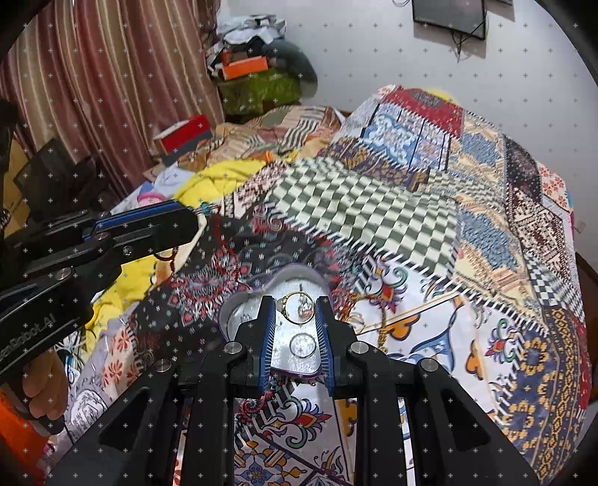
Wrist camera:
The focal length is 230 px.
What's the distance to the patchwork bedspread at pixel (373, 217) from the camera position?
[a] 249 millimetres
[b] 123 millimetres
[a] 249 millimetres
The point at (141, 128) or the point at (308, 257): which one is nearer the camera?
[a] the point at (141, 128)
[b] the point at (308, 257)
[b] the point at (308, 257)
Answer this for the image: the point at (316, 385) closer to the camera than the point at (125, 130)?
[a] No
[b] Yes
[b] Yes
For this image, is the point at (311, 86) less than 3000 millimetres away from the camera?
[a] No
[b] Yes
[b] Yes
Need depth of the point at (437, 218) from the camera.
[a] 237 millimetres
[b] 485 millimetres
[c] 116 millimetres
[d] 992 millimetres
[a] 237 millimetres
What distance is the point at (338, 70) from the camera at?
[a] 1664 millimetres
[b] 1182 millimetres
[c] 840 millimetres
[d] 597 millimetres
[b] 1182 millimetres
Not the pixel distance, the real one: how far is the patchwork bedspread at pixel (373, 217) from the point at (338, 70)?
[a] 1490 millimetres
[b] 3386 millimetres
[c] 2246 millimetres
[a] 1490 millimetres
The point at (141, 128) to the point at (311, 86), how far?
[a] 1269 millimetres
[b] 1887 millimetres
[a] 1269 millimetres
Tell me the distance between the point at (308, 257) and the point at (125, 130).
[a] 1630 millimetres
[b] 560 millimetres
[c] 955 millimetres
[a] 1630 millimetres
